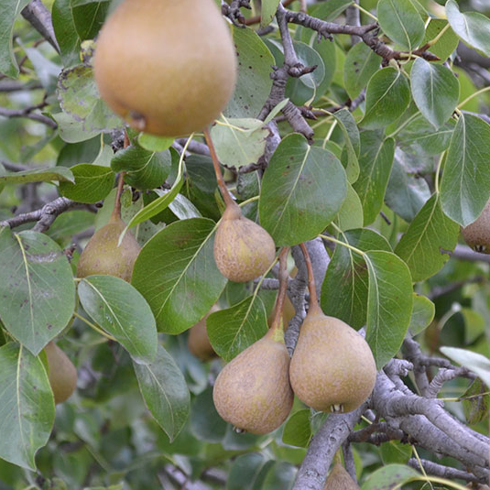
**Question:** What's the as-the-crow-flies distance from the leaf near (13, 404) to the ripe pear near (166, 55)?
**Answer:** 213 millimeters.

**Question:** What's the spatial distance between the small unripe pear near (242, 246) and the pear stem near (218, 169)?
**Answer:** 40 millimeters.

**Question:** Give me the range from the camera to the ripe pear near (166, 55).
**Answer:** 439 millimeters.

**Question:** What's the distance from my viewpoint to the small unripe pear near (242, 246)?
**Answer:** 559 millimeters.

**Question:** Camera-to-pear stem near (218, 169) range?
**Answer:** 575 millimeters.

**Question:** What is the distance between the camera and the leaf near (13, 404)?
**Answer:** 577 millimeters.

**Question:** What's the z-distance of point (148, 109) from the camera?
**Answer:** 444 millimeters.

